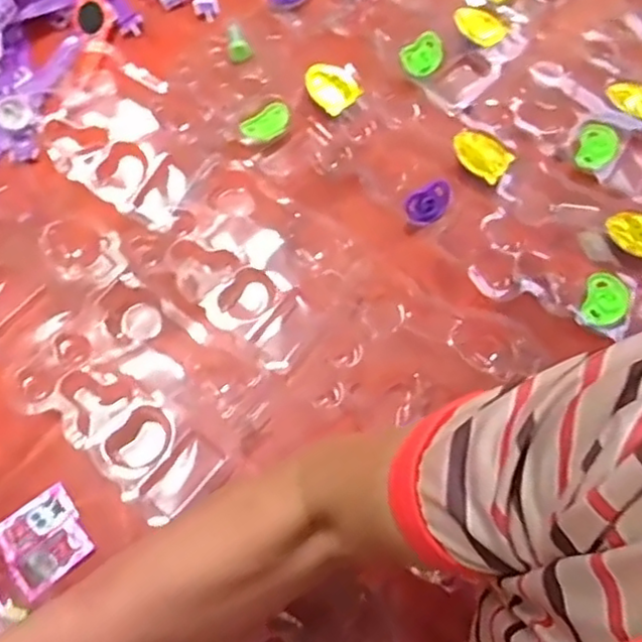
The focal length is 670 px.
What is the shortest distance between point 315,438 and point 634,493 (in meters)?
0.322

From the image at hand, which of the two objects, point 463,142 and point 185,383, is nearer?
point 185,383

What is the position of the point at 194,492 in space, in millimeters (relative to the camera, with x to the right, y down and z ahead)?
(-89, 120, 479)

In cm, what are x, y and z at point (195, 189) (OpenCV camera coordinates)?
(-11.0, -11.4, 58.5)

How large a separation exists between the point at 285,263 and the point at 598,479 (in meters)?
0.370

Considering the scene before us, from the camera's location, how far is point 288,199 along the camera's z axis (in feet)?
1.889

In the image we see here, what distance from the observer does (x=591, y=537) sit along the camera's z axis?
22.8cm

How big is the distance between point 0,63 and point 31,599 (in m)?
0.463

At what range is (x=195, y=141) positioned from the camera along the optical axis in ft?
1.998

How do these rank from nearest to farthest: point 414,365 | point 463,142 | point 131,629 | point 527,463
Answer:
point 527,463
point 131,629
point 414,365
point 463,142

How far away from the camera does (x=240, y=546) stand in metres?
0.355

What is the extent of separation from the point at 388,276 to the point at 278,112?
19.0 cm

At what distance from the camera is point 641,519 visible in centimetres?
21.1

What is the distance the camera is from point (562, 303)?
0.545 meters

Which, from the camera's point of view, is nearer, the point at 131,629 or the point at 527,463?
the point at 527,463

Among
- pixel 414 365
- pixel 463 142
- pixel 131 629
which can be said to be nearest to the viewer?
pixel 131 629

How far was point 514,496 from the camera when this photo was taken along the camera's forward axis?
0.264 m

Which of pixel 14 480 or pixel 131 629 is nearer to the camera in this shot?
pixel 131 629

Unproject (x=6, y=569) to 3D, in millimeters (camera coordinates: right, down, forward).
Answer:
(-214, 169, 465)

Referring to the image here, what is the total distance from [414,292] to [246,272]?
0.451 feet

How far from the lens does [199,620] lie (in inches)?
13.84

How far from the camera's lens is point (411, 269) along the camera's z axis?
559 mm

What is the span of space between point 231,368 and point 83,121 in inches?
10.42
